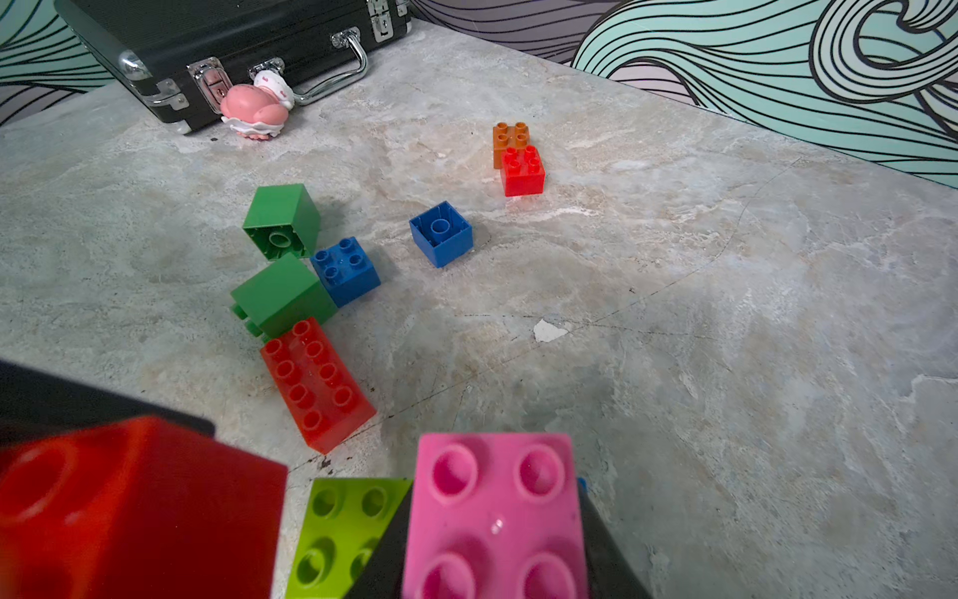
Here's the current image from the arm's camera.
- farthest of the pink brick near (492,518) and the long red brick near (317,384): long red brick
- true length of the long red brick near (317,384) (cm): 6.9
